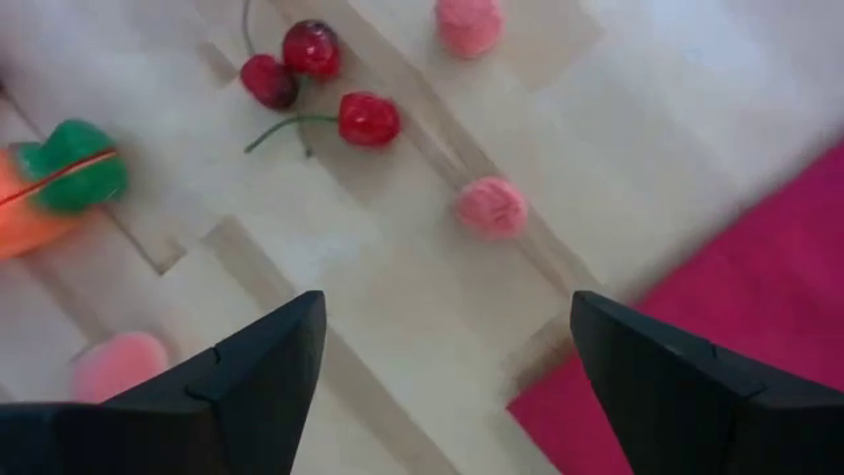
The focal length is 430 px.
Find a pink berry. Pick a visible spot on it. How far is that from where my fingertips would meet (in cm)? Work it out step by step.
Where the fingertips would meet: pixel (462, 311), depth: about 10.9 cm
Pink berry: pixel (492, 209), depth: about 16.9 cm
Forward = object depth - fingertip depth = 16.9 - 10.9 = 6.0 cm
Right of the fingertips: about 1.8 cm
Down from the fingertips: about -3.0 cm
Straight-line distance = sqrt(forward^2 + right^2 + down^2) = sqrt(6.0^2 + 1.8^2 + (-3.0)^2) = 6.9 cm
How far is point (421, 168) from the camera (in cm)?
18.7
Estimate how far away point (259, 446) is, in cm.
7.0
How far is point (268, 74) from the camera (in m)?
0.176
